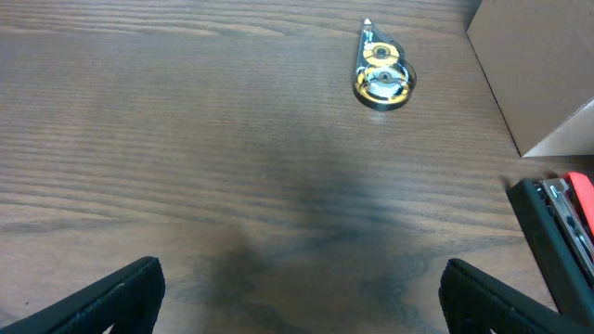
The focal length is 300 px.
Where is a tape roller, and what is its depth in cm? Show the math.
Location: (384, 79)
Endpoints: (356, 61), (413, 70)
Size in pixels = √((413 - 356)² + (70 - 61)²) = 58 px
True size ≈ 4.5 cm
Distance = focal length · true size / size in pixels = 300 · 4.5 / 58 = 23.3 cm
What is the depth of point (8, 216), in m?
0.194
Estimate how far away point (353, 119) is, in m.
0.226
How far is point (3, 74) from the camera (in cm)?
25.7
